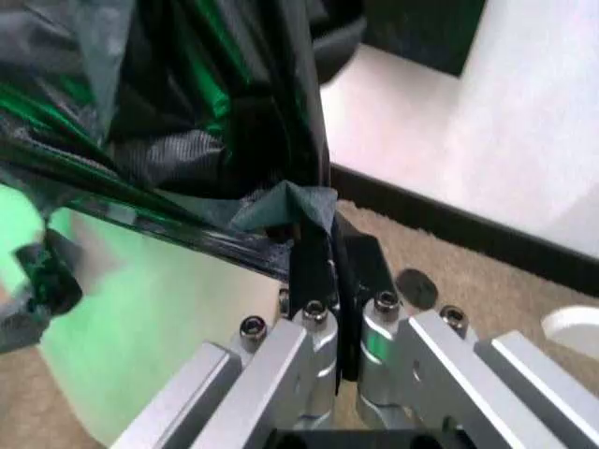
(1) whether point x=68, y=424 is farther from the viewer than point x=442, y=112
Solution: No
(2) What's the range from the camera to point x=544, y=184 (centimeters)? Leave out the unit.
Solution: 45.7
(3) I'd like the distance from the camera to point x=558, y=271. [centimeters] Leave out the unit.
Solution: 50.1
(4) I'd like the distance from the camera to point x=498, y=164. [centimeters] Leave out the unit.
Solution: 46.4
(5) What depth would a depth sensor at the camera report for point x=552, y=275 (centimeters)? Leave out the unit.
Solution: 50.6
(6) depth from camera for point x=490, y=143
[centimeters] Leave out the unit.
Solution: 45.4
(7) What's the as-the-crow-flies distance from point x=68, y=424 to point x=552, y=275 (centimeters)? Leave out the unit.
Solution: 69.2
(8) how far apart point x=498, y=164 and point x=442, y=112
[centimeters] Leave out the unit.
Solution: 10.8
